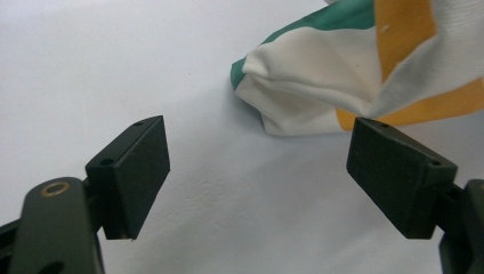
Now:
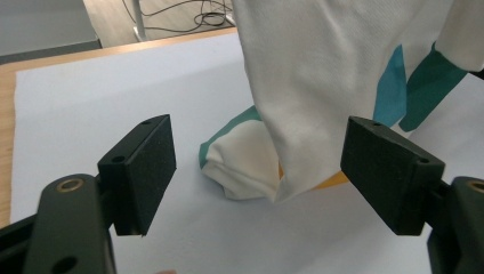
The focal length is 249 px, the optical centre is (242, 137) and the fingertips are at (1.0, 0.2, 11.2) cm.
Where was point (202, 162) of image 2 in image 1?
[236, 80]
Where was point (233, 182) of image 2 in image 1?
[278, 107]
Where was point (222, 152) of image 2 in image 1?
[266, 59]
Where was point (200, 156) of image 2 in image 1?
[232, 77]
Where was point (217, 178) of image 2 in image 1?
[256, 103]
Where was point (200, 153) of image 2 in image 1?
[232, 73]
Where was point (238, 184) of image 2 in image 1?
[284, 111]
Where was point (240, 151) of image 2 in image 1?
[295, 53]
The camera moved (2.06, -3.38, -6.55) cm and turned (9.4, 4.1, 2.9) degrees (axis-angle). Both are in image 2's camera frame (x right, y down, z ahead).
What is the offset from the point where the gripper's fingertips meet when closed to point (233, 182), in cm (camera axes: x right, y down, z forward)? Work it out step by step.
In image 1: (278, 107)
Lens distortion: small
Corrected for the turn = (278, 107) rotated by (-9.4, -4.1, -2.9) degrees = (259, 147)
Shift in y = 147 - 182 = -35 px
Pixels from centre = 147 - 137 = 10 px
Depth = (focal length * move down - pixels from centre * move ahead) / shift = (249 * (-3.38) - 10 * (-6.55)) / (-35) = (-841.62 - (-65.5)) / (-35) = -776.12 / (-35) = 22.2 cm
Right of the camera = (x - centre x) * depth / focal length = (233 - 242) * 22.2 / 249 = -0.8 cm
Down from the camera = (y - centre y) * depth / focal length = (182 - 137) * 22.2 / 249 = 4.0 cm
From the fingertips = (right, down, depth) - fingertips = (-0.8, 4.0, 22.2) - (1.0, 0.2, 11.2) = (-1.8, 3.8, 11.0) cm
Between the fingers? no
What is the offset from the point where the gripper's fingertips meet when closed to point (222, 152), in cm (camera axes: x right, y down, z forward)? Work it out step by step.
In image 1: (266, 59)
Lens distortion: small
Corrected for the turn = (266, 59) rotated by (-9.4, -4.1, -2.9) degrees = (245, 102)
Shift in y = 102 - 152 = -50 px
Pixels from centre = 102 - 137 = -35 px
Depth = (focal length * move down - pixels from centre * move ahead) / shift = (249 * (-3.38) - (-35) * (-6.55)) / (-50) = (-841.62 - 229.25) / (-50) = -1070.87 / (-50) = 21.4 cm
Right of the camera = (x - centre x) * depth / focal length = (222 - 242) * 21.4 / 249 = -1.7 cm
Down from the camera = (y - centre y) * depth / focal length = (152 - 137) * 21.4 / 249 = 1.3 cm
From the fingertips = (right, down, depth) - fingertips = (-1.7, 1.3, 21.4) - (1.0, 0.2, 11.2) = (-2.7, 1.1, 10.2) cm
Between the fingers? no
